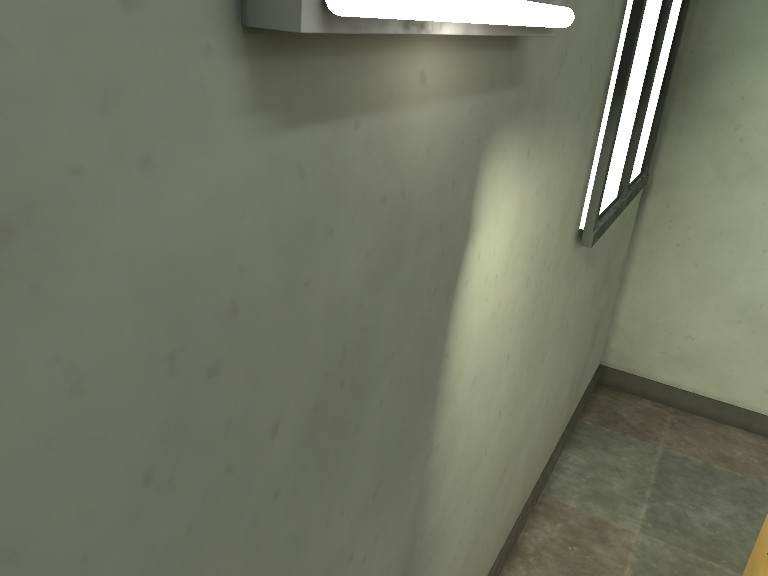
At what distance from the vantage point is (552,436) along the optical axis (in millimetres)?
2360

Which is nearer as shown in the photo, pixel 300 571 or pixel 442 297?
pixel 300 571

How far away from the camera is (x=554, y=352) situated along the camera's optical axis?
191.6 centimetres

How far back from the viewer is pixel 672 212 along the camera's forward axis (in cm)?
278.1

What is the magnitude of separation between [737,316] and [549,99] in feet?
6.827

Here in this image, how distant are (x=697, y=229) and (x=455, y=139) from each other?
7.511ft

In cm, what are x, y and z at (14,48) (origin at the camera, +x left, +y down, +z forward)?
(17.7, -11.5, 31.3)

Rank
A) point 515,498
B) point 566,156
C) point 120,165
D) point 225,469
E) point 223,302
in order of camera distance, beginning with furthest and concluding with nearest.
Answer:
point 515,498, point 566,156, point 225,469, point 223,302, point 120,165

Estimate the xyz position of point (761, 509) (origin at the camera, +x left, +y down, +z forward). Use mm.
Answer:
(-1405, 824, 2430)

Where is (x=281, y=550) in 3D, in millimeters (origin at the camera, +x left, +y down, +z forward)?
(110, 282, 701)

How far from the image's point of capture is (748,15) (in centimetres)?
243.7

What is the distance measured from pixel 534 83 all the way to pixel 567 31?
168 mm

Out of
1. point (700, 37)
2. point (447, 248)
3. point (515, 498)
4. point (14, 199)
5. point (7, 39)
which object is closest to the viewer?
point (7, 39)

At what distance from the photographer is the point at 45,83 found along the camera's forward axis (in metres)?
0.331

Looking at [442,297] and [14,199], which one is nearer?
[14,199]

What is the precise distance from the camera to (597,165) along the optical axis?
1.643 metres

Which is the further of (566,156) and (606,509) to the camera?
(606,509)

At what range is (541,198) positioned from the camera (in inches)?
50.93

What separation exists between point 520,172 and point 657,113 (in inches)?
59.49

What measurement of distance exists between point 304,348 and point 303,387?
0.045m

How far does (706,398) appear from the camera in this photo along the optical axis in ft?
9.659

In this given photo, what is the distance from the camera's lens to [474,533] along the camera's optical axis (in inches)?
62.40

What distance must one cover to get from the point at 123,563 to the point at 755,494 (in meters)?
2.659
